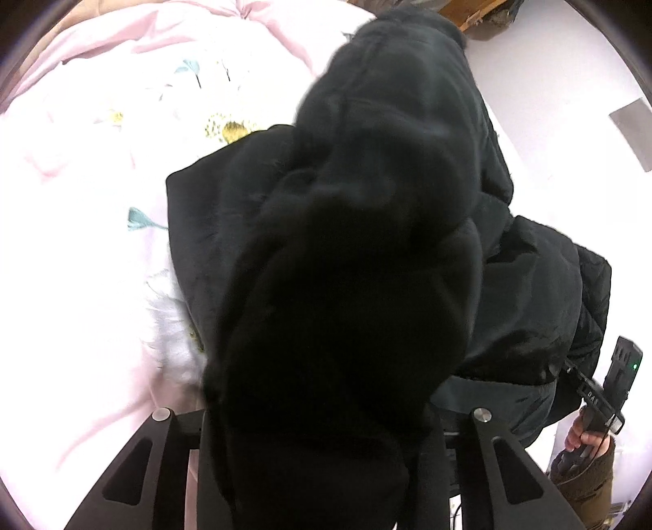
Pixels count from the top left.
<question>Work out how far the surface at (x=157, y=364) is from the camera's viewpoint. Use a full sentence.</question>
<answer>The surface at (x=157, y=364) has a depth from the camera of 137 millimeters.</answer>
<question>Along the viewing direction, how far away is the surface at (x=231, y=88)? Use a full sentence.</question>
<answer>In camera coordinates, the surface at (x=231, y=88) has a depth of 230 millimeters.</answer>
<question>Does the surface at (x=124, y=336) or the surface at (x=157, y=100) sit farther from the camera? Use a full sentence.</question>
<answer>Out of the surface at (x=124, y=336) and the surface at (x=157, y=100), the one further from the camera is the surface at (x=157, y=100).</answer>
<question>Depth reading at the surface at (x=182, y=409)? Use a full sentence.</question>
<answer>The surface at (x=182, y=409) is at a depth of 138 millimeters.</answer>
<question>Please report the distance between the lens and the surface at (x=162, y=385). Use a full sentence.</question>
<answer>The surface at (x=162, y=385) has a depth from the camera of 136 millimeters.</answer>
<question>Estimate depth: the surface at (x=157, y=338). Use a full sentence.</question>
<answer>By my estimate, the surface at (x=157, y=338) is 138 millimeters from the camera.</answer>
